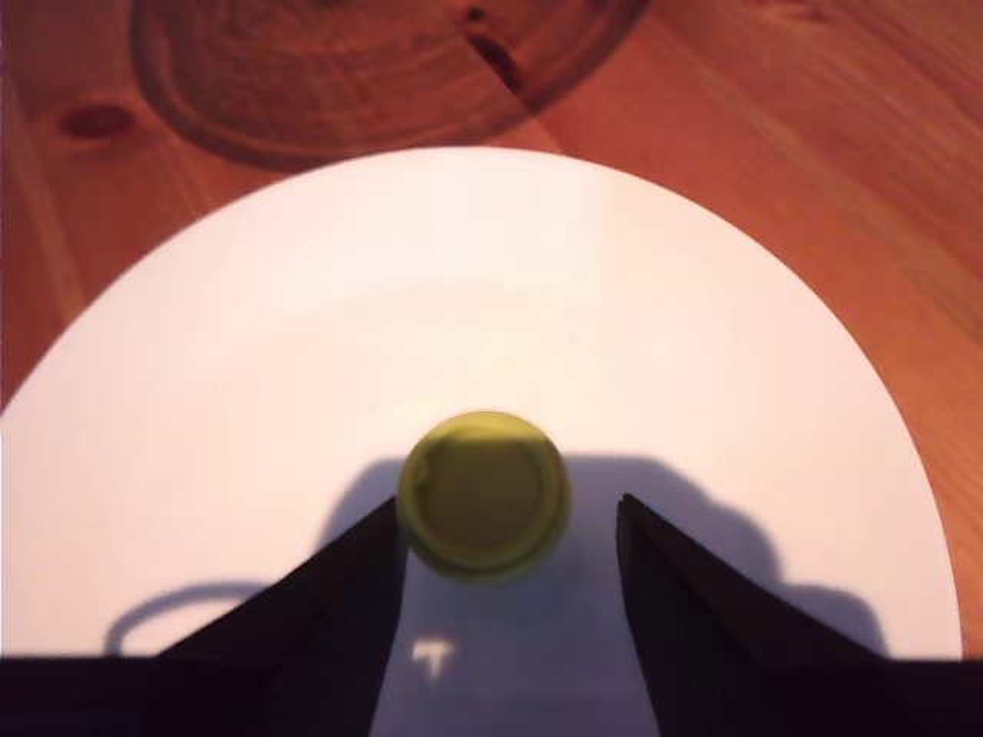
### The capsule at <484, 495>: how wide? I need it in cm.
3.0 cm

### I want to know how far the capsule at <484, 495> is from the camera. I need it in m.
0.122 m

